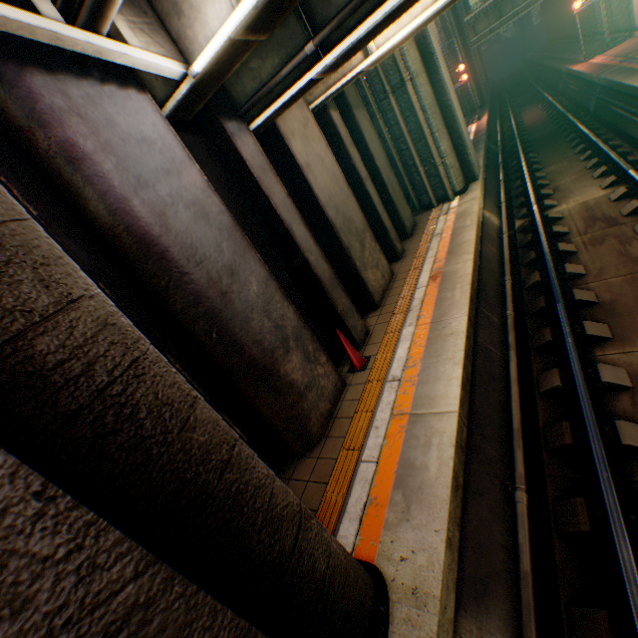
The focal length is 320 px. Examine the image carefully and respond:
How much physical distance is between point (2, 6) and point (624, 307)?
8.23 meters

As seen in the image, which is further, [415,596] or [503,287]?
[503,287]

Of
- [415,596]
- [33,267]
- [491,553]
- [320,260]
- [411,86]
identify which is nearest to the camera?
[33,267]

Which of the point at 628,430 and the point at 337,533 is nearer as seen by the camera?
the point at 337,533

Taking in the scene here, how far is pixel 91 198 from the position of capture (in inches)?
125

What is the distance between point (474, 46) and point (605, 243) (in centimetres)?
3181

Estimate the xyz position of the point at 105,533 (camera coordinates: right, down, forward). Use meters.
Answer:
(-0.71, 0.71, 1.06)

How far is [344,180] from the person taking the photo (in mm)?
7176

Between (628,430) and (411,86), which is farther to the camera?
(411,86)

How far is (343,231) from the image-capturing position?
6633mm

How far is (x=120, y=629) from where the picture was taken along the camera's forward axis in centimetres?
103

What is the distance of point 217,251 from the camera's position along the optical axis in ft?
13.1

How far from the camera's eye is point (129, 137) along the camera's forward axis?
11.2ft

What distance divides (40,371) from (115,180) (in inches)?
104

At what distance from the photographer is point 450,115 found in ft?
33.2

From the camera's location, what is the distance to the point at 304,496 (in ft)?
13.4

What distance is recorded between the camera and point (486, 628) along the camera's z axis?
2.86 m

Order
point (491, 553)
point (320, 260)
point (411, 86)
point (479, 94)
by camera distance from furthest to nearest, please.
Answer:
point (479, 94) → point (411, 86) → point (320, 260) → point (491, 553)

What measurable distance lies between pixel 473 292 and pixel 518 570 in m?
4.27

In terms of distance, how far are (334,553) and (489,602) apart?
181 centimetres

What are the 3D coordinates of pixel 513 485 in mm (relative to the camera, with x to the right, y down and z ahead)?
(2332, 1998, 3816)

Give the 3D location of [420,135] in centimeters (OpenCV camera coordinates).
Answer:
(319, -581, 1007)

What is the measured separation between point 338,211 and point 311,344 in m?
3.14
